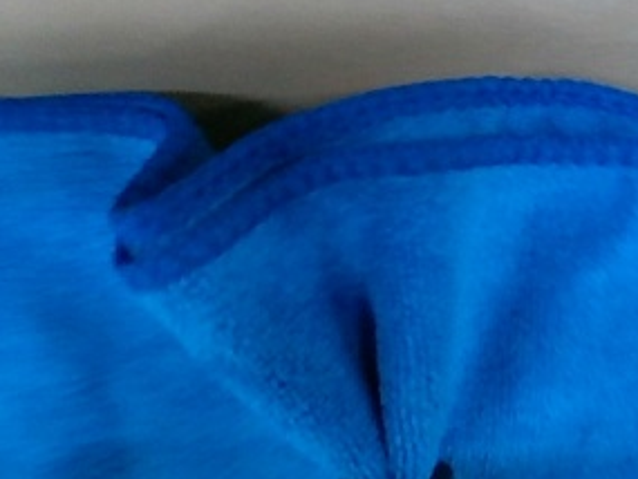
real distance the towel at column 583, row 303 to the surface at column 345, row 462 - 2 inches
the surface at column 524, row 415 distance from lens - 6 inches
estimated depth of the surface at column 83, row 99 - 6 inches
